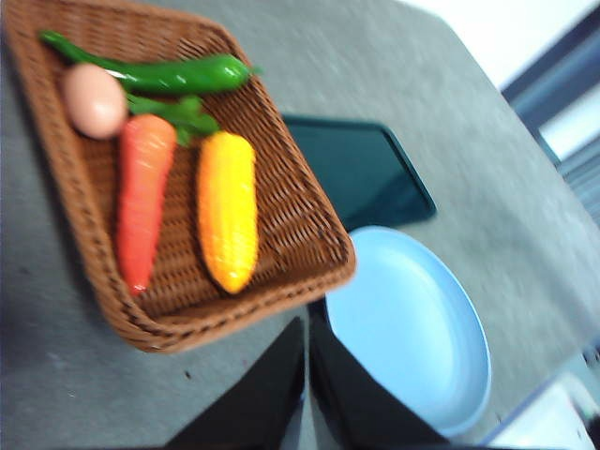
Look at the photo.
If the orange-yellow corn slid a bit leftward in the camera's view, would the room between it and the gripper become smaller or larger?
Answer: Larger
If a tool sweeps the pinkish round fruit @ (95, 101) leftward in the camera image, does the pinkish round fruit @ (95, 101) get closer to the orange-yellow corn?
Answer: No
If the camera rolled a half turn around its lens axis, which side of the image would the green chili pepper @ (177, 75) be on, right or left?
Answer: Right
In a right-to-left scan of the image, is the carrot met after or before the midpoint?
Answer: After
